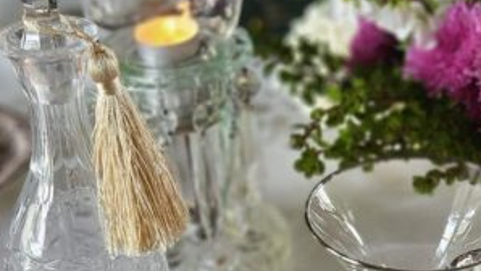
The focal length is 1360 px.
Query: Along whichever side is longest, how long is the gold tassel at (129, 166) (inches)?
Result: ~4.1 in
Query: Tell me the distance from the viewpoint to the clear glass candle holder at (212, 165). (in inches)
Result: ~29.7 in
